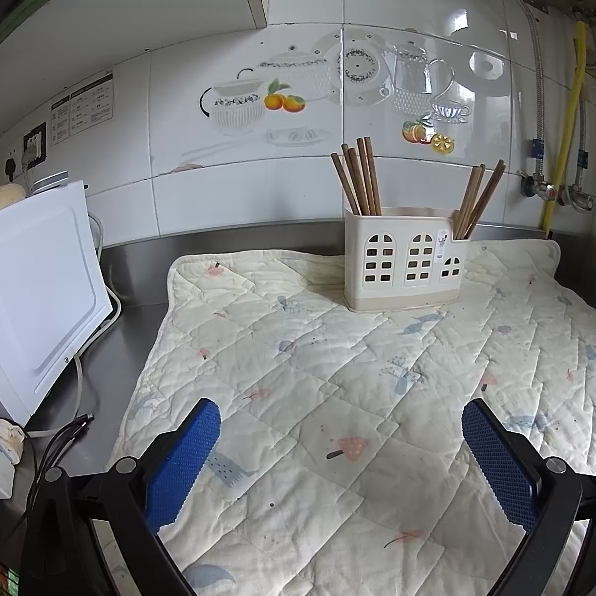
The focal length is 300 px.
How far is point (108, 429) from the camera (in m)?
0.239
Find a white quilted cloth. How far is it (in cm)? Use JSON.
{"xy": [342, 505], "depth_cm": 19.1}
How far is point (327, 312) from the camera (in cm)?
43.7
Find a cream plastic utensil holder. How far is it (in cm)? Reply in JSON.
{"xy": [404, 261], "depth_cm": 41.3}
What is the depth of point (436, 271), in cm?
43.7
